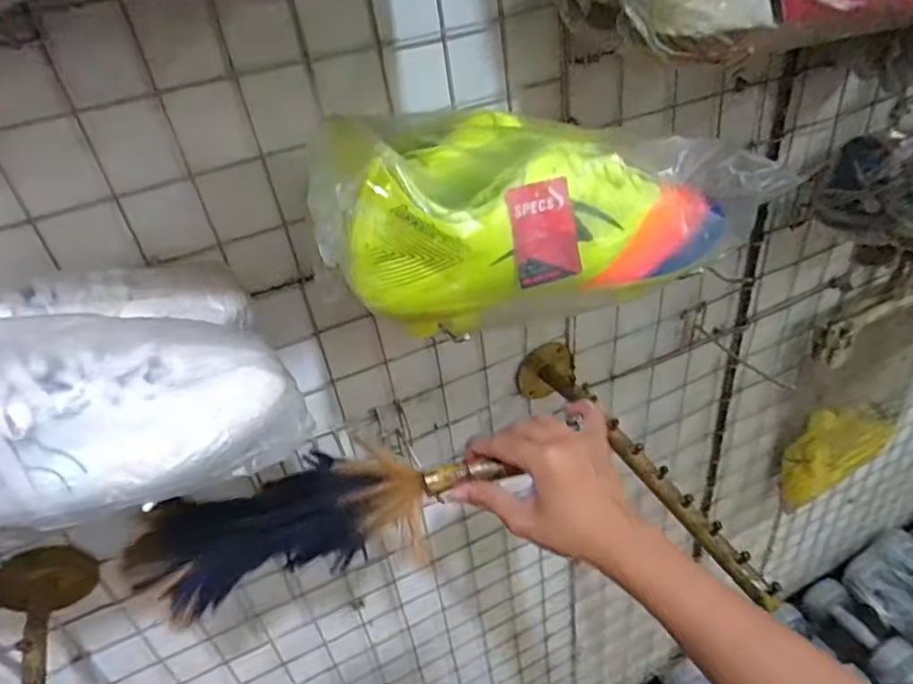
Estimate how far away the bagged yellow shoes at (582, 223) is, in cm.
37.5
